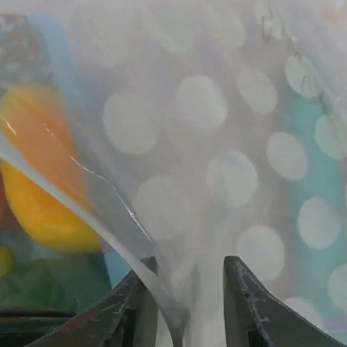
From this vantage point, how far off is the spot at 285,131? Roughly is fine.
30 centimetres
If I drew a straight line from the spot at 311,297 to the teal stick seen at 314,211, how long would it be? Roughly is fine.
5 centimetres
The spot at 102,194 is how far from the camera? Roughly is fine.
27 centimetres
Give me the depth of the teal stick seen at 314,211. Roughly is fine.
29 centimetres
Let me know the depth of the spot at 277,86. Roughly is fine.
31 centimetres
